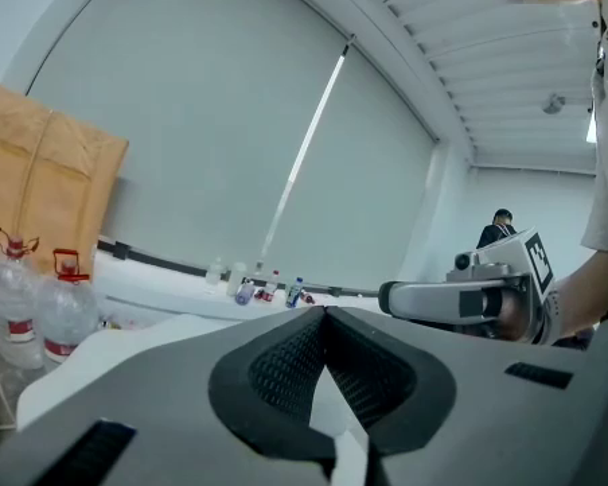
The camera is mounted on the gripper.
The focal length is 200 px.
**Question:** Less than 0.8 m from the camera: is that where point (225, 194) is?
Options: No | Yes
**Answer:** No

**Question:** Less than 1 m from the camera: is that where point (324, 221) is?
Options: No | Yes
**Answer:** No

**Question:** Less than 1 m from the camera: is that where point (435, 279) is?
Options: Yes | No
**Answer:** No

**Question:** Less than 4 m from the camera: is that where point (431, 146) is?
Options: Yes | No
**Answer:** Yes

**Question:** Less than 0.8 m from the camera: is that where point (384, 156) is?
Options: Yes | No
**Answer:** No

